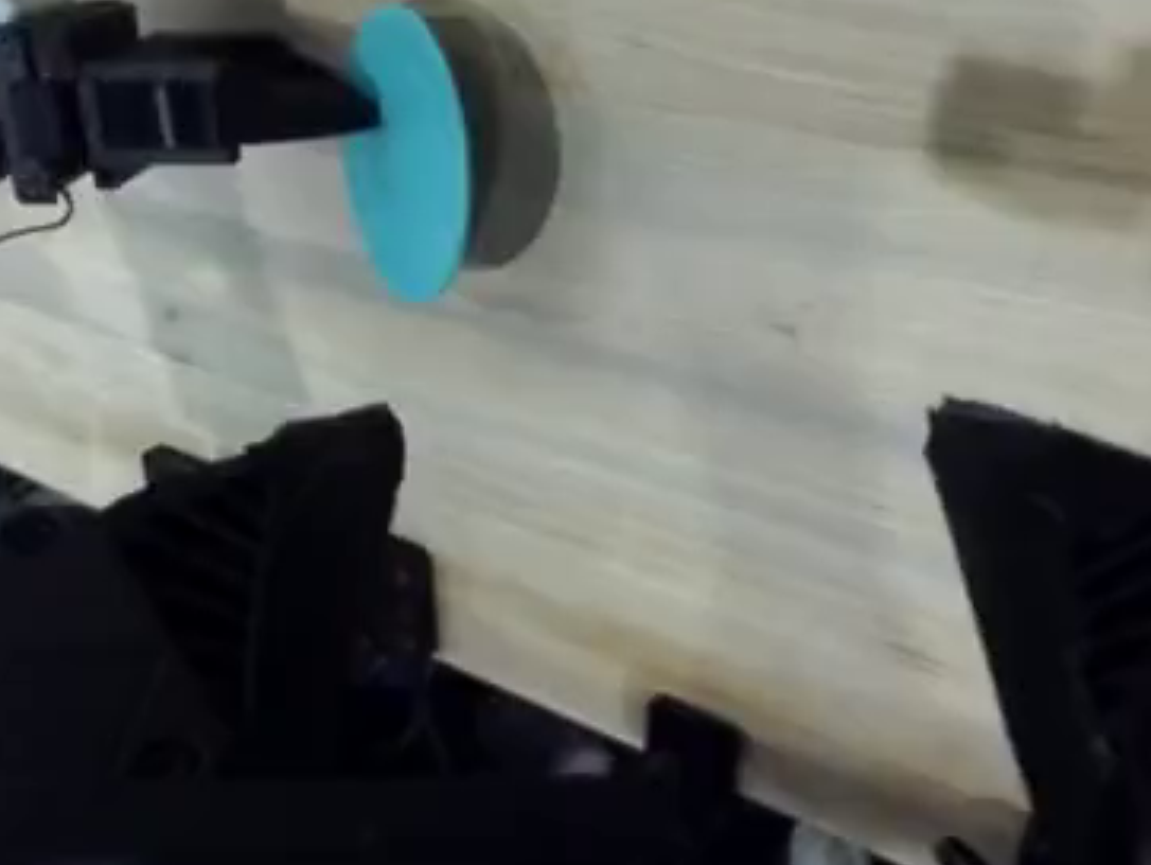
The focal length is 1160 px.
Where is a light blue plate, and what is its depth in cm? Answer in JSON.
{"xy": [405, 157], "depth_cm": 46.0}
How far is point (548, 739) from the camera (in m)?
0.60
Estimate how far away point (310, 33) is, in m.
0.49
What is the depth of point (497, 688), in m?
0.61
